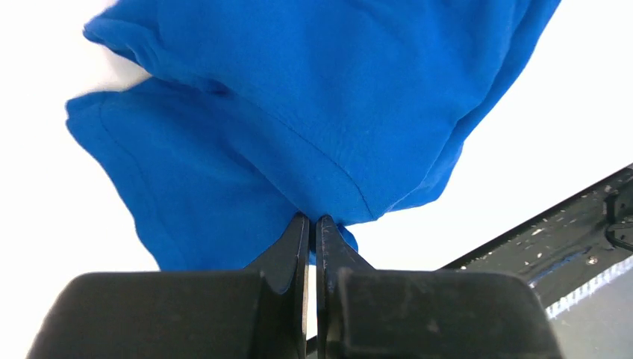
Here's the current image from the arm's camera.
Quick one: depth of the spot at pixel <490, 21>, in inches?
7.3 inches

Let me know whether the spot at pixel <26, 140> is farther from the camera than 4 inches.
yes

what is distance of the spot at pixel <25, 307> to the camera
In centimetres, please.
19.1 centimetres

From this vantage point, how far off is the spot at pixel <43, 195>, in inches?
7.0 inches

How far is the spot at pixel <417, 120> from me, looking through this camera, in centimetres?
18.0 centimetres

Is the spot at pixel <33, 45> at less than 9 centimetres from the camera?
no

